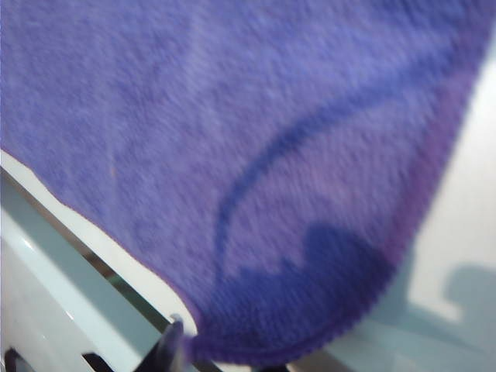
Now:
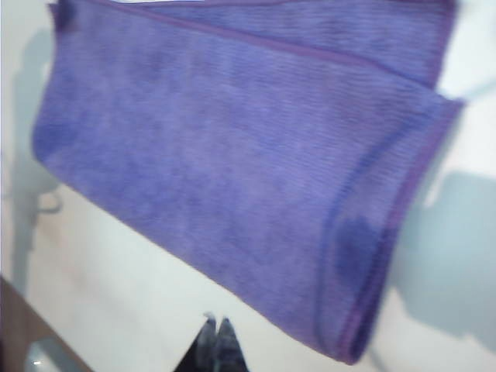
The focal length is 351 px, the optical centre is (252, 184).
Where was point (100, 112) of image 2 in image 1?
out of view
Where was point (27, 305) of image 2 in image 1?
out of view
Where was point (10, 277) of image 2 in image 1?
out of view
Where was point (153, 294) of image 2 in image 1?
out of view
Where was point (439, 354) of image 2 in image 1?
out of view
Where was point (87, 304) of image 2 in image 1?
out of view
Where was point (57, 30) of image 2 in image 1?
out of view
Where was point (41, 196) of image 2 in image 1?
out of view
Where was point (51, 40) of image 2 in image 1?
out of view
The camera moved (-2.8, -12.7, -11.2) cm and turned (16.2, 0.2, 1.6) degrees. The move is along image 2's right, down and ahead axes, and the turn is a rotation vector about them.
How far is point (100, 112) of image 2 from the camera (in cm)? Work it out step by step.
Same point in image 1: out of view, so can't triangulate
Estimated depth: about 26.6 cm
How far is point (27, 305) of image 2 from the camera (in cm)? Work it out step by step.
Same point in image 1: out of view, so can't triangulate
Estimated depth: about 45.2 cm
